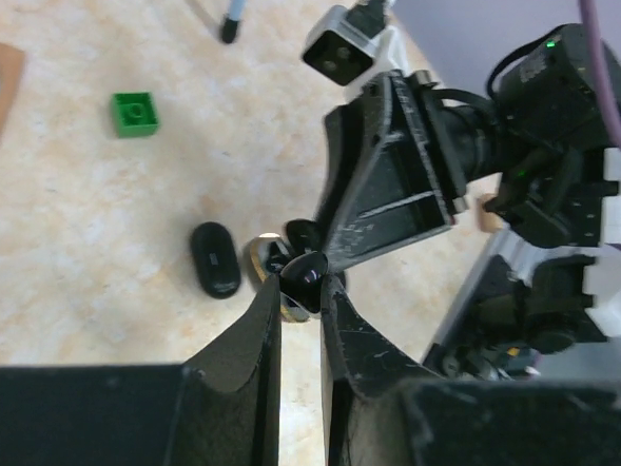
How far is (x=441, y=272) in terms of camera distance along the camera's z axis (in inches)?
22.02

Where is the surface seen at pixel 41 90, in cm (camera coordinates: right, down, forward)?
(-21.7, -11.5, 36.1)

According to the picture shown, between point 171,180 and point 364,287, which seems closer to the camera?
point 171,180

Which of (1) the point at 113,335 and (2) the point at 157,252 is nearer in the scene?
(1) the point at 113,335

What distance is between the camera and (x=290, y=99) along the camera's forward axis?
50.1cm

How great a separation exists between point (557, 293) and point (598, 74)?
26.5 centimetres

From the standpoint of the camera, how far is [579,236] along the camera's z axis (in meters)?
0.339

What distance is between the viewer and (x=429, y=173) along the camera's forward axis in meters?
0.265

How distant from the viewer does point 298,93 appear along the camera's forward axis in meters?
0.512

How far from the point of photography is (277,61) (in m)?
0.508

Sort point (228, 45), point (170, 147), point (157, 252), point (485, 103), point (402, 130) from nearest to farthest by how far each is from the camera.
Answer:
point (402, 130) → point (485, 103) → point (157, 252) → point (170, 147) → point (228, 45)

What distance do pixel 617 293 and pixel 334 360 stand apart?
0.429 metres

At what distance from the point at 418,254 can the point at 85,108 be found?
1.253 feet

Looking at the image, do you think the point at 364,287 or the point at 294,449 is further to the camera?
the point at 364,287

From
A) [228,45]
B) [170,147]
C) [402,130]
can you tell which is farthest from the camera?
[228,45]

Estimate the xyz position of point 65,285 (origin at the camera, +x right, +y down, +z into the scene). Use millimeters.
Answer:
(-182, 39, 334)

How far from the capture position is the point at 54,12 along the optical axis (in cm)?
38.4

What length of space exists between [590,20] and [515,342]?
367 millimetres

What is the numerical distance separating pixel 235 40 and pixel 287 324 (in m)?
0.302

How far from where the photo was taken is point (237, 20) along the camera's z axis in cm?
45.5

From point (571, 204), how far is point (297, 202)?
24.6 cm

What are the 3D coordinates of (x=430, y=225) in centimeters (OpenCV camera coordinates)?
(7.0, -0.5, 26.9)

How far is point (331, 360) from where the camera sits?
0.089 meters
